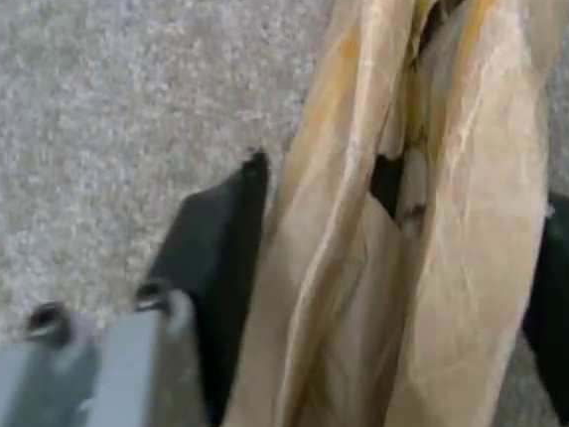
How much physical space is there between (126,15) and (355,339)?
0.136m

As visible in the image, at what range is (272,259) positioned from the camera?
12.2cm

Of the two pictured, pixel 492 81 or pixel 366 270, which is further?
pixel 366 270

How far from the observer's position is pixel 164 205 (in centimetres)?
17.1

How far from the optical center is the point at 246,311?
10.9 cm

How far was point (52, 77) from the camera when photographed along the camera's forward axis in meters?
0.196

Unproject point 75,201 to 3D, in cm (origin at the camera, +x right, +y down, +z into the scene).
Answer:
(-7.1, -0.3, 17.8)

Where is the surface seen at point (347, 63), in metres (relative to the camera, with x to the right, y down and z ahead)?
(0.018, -0.031, 0.131)

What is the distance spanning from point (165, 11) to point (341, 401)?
0.133 m

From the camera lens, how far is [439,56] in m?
0.123

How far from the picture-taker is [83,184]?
0.179 metres

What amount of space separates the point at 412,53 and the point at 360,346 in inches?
2.36

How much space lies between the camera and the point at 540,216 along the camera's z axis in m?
0.091

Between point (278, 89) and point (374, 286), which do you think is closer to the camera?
point (374, 286)

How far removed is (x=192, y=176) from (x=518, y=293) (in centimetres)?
11.4

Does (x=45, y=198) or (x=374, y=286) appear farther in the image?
(x=45, y=198)

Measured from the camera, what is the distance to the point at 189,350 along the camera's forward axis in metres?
0.084
